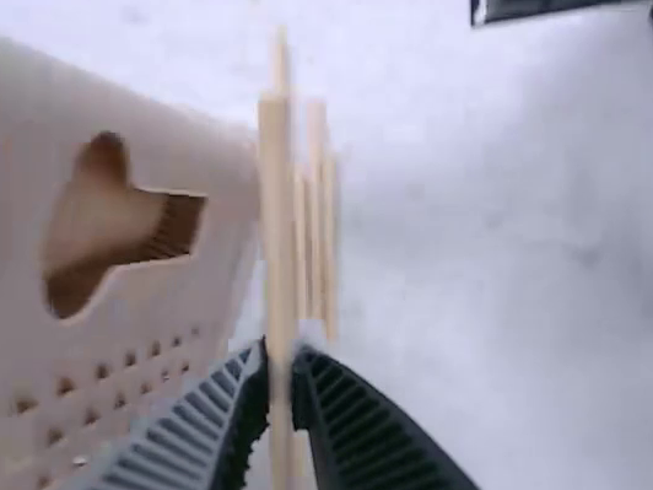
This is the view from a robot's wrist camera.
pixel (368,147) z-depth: 24 cm.
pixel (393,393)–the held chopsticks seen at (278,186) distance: 15 cm.
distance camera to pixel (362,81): 24 cm.
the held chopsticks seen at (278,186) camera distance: 13 cm.
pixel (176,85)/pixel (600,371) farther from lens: Pixel (176,85).
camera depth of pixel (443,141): 24 cm.
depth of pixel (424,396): 24 cm.
